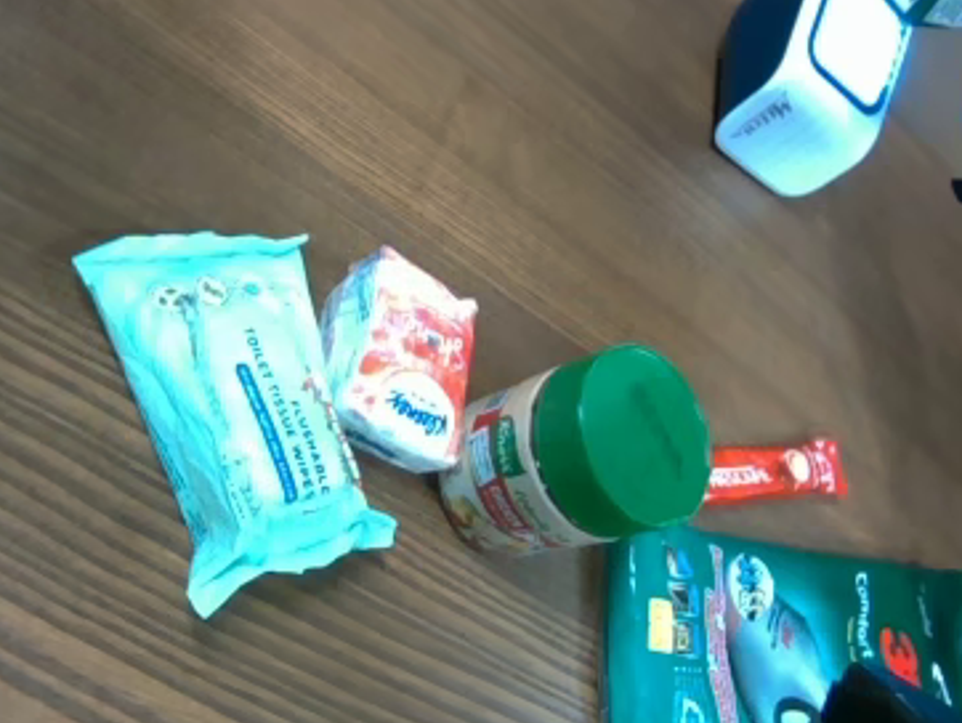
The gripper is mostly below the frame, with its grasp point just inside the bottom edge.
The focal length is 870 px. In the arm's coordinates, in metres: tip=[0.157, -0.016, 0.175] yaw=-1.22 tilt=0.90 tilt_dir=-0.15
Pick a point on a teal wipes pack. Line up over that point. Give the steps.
Teal wipes pack: at (200, 293)
Spot straight below the gripper: (36, 691)
Gap right in the image ≈ 0.032 m
Gap up in the image ≈ 0.126 m
Image right, in the arm's axes = (cos(yaw), sin(yaw)) = (cos(-1.22), sin(-1.22)) = (0.344, -0.939)
Image up, in the arm's axes = (-sin(yaw), cos(yaw)) = (0.939, 0.344)
Move = gap right · image right + gap up · image up = 0.032 · (0.344, -0.939) + 0.126 · (0.939, 0.344) = (0.129, 0.013) m
Goal = tip + move = (0.157, -0.016) + (0.129, 0.013) = (0.286, -0.003) m
Distance to move = √(0.129² + 0.013²) = 0.130 m
Lined up already (within 0.02 m)? 0.130 ≥ 0.02, so no
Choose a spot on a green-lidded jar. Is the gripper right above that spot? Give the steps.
Green-lidded jar: at (583, 461)
Spot straight below the gripper: (36, 691)
Gap right in the image ≈ 0.147 m
Gap up in the image ≈ 0.073 m
Image right, in the arm's axes = (cos(yaw), sin(yaw)) = (cos(-1.22), sin(-1.22)) = (0.344, -0.939)
Image up, in the arm's axes = (-sin(yaw), cos(yaw)) = (0.939, 0.344)
Move = gap right · image right + gap up · image up = 0.147 · (0.344, -0.939) + 0.073 · (0.939, 0.344) = (0.119, -0.113) m
Goal = tip + move = (0.157, -0.016) + (0.119, -0.113) = (0.276, -0.129) m
Distance to move = √(0.119² + (-0.113)²) = 0.164 m
Lined up (within 0.02 m)? 0.164 ≥ 0.02, so no
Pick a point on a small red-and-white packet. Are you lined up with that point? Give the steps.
Small red-and-white packet: at (756, 471)
Spot straight below the gripper: (36, 691)
Gap right in the image ≈ 0.339 m
Gap up in the image ≈ 0.108 m
Image right, in the arm's axes = (cos(yaw), sin(yaw)) = (cos(-1.22), sin(-1.22)) = (0.344, -0.939)
Image up, in the arm's axes = (-sin(yaw), cos(yaw)) = (0.939, 0.344)
Move = gap right · image right + gap up · image up = 0.339 · (0.344, -0.939) + 0.108 · (0.939, 0.344) = (0.218, -0.281) m
Goal = tip + move = (0.157, -0.016) + (0.218, -0.281) = (0.375, -0.297) m
Distance to move = √(0.218² + (-0.281)²) = 0.356 m
Lined up (within 0.02 m)? 0.356 ≥ 0.02, so no
